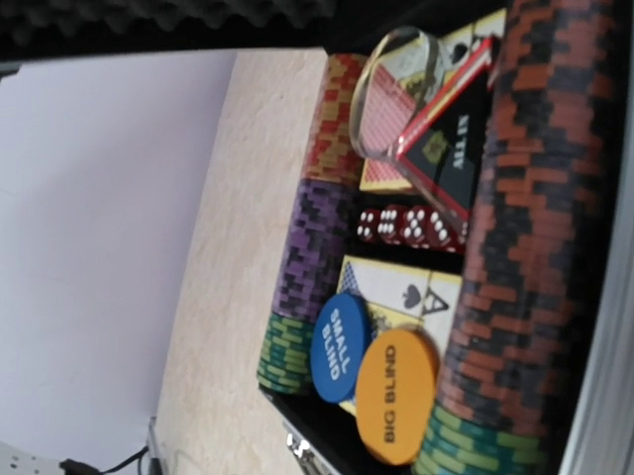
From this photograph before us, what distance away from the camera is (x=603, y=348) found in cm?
10.1

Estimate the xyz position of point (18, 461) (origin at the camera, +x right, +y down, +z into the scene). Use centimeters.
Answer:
(-33.2, 25.3, 49.4)

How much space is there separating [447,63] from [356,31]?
0.070m

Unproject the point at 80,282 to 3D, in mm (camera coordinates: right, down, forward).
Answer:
(-353, 68, 729)

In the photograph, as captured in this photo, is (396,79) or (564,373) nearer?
(564,373)

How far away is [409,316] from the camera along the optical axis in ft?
0.593

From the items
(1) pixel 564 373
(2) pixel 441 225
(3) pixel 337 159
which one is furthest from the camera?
(3) pixel 337 159

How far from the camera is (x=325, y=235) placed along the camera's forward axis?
24.4cm

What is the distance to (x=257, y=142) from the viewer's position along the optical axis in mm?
529

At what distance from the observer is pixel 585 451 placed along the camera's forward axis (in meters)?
0.099

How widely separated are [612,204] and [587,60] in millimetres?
37

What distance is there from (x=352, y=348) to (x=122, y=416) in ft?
2.275

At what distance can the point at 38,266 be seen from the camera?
70.2 centimetres

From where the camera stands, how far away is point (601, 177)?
11.3cm

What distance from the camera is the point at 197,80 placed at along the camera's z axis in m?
0.781

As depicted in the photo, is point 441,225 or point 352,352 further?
point 352,352

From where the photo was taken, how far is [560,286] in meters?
0.113

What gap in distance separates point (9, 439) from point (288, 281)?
27.82 inches

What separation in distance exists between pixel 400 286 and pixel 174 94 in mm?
676

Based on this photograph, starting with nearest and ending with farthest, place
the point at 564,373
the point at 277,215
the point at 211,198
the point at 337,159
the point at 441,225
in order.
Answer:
the point at 564,373
the point at 441,225
the point at 337,159
the point at 277,215
the point at 211,198

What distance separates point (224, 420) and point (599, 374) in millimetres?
388

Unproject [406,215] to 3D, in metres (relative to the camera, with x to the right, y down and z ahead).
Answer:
(0.039, -0.009, 0.206)

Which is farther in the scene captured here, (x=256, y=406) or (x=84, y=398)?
(x=84, y=398)
